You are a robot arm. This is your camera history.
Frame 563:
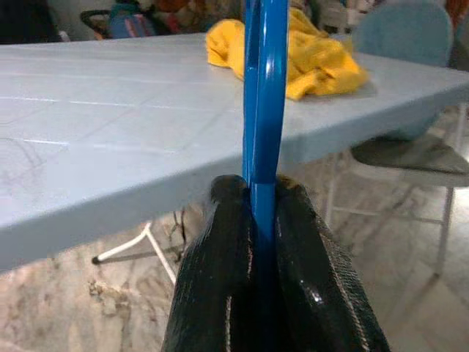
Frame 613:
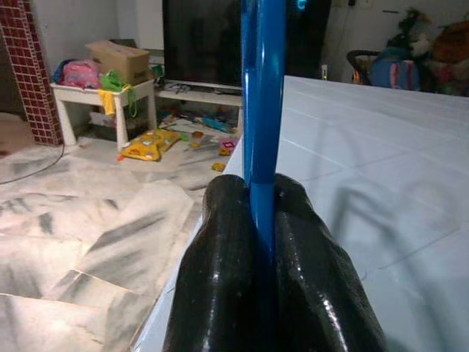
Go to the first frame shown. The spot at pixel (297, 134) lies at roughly 30 cm from the camera.
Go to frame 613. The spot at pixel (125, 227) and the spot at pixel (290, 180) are 125 cm apart.
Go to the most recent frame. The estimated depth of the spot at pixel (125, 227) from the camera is 122 cm.
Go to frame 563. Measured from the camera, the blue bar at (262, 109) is 7 cm away.
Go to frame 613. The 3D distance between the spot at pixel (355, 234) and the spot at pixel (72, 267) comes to 108 cm.
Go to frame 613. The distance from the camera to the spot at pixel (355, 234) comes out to 22 cm.
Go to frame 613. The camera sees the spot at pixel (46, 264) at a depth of 103 cm.
